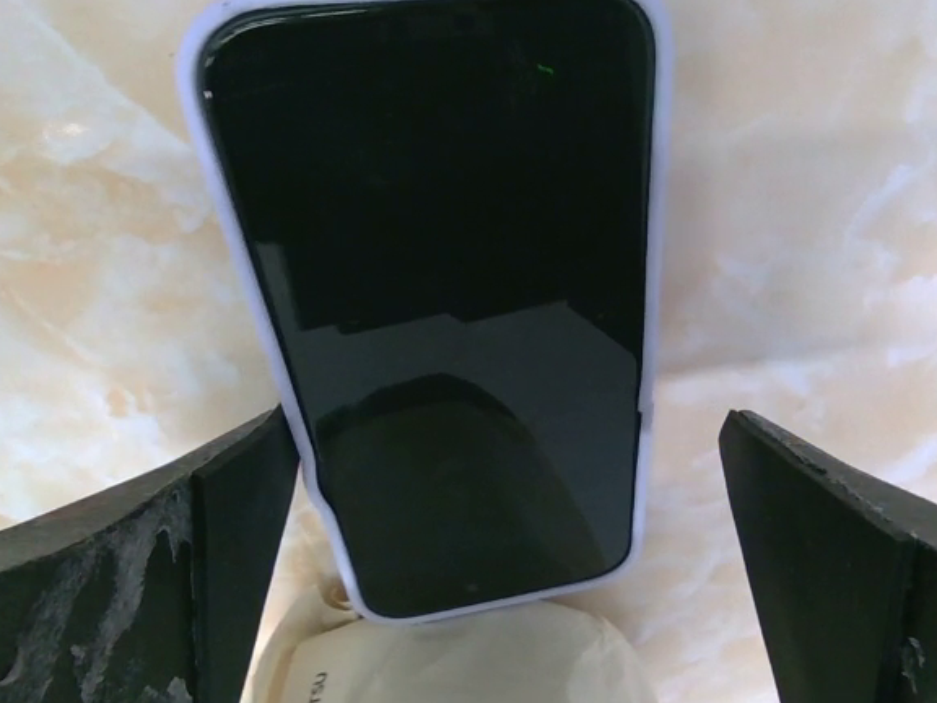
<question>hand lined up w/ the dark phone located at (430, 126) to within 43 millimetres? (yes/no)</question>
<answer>no</answer>
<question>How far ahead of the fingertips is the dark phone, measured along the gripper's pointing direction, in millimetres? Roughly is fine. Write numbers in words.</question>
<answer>seventeen millimetres</answer>
